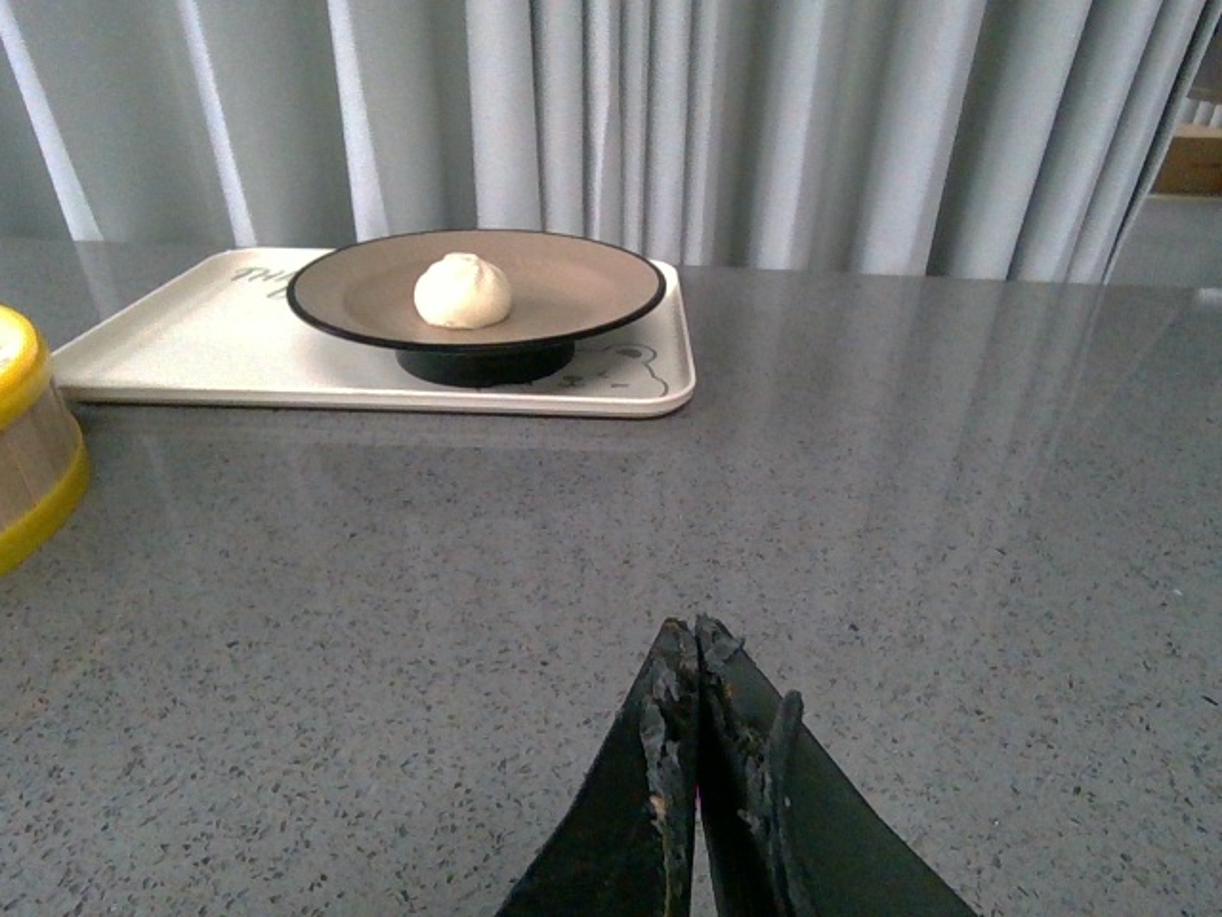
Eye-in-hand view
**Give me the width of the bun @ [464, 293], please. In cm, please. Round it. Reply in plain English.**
Measured across, the bun @ [464, 293] comes to 6 cm.

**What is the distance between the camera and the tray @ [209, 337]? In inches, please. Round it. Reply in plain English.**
From the lens, the tray @ [209, 337] is about 20 in away.

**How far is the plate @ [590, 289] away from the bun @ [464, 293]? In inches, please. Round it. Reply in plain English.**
The segment joining the plate @ [590, 289] and the bun @ [464, 293] has a length of 4 in.

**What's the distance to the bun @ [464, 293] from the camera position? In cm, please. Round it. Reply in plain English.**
The bun @ [464, 293] has a depth from the camera of 45 cm.

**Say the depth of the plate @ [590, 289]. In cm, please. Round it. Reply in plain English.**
The distance between the lens and the plate @ [590, 289] is 51 cm.

